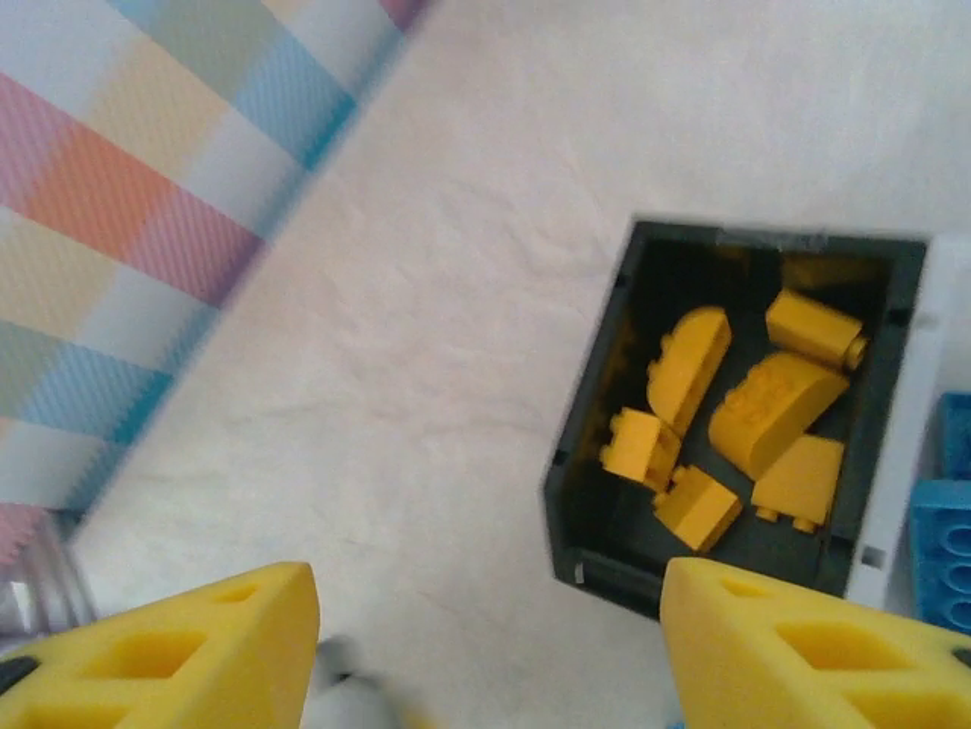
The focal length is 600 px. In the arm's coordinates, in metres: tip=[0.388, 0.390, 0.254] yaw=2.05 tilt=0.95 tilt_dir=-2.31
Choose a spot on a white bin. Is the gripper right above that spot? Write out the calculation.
White bin: at (898, 457)
Spot straight below the gripper: (705, 609)
Gap right in the image ≈ 0.084 m
Gap up in the image ≈ 0.047 m
Image right, in the arm's axes = (cos(yaw), sin(yaw)) = (cos(2.05), sin(2.05)) = (-0.461, 0.887)
Image up, in the arm's axes = (-sin(yaw), cos(yaw)) = (-0.887, -0.461)
Move = gap right × image right + gap up × image up = 0.084 × (-0.461, 0.887) + 0.047 × (-0.887, -0.461) = (-0.080, 0.053) m
New position = tip + move = (0.388, 0.390) + (-0.080, 0.053) = (0.308, 0.443) m
Distance to move = √((-0.080)² + 0.053²) = 0.096 m
Lined up (within 0.02 m)? 0.096 ≥ 0.02, so no
